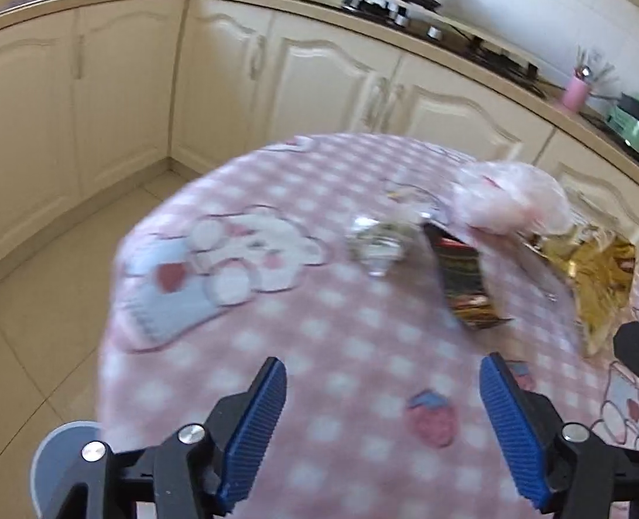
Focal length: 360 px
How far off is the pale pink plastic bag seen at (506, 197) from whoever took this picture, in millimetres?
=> The depth is 273 millimetres.
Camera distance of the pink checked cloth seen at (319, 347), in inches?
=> 7.1 inches or so.
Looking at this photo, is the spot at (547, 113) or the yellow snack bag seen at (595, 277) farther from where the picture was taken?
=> The spot at (547, 113), it's more distant.
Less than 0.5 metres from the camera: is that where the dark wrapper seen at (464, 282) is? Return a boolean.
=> true
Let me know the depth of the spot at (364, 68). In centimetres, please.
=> Its depth is about 84.1 centimetres.
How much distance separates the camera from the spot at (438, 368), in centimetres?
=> About 18.3 centimetres.
